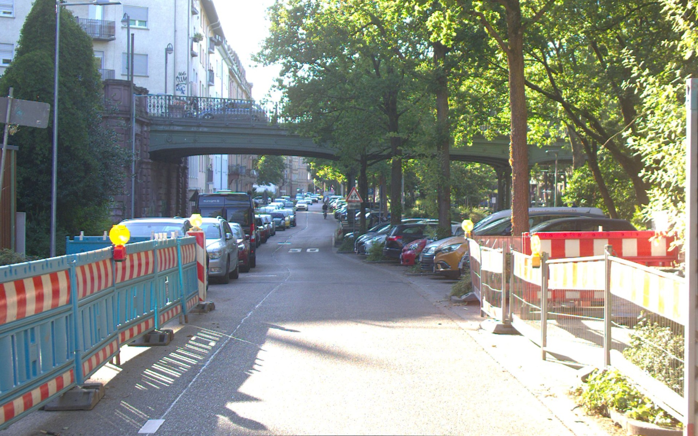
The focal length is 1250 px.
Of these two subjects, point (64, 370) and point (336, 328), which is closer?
point (64, 370)

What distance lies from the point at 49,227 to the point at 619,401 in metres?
29.8

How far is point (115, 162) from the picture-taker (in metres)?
38.4

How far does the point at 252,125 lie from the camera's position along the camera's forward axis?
64.4 metres

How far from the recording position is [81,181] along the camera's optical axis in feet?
121

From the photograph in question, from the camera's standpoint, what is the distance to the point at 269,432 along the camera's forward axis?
8.16 metres

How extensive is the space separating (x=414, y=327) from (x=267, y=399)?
21.0 feet

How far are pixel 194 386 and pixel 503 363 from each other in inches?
140

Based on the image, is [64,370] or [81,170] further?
[81,170]

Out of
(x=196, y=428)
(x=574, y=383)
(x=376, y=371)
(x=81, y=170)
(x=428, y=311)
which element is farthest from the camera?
(x=81, y=170)

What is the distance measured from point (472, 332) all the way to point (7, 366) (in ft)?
27.7

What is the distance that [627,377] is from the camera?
932cm

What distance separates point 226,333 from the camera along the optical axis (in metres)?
14.4

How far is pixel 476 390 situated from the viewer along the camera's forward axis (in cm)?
1037

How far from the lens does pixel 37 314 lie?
8291mm

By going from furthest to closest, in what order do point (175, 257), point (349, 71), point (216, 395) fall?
1. point (349, 71)
2. point (175, 257)
3. point (216, 395)

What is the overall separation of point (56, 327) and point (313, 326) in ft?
23.5

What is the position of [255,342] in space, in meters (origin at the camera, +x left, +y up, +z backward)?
(0.99, -1.39, -13.51)

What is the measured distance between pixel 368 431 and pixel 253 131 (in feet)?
187

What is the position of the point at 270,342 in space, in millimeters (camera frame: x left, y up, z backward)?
(837, -1404, -13694)

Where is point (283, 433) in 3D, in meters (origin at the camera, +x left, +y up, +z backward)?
(0.42, -1.45, -8.25)

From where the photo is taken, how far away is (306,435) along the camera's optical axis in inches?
319

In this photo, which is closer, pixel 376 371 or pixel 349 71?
pixel 376 371
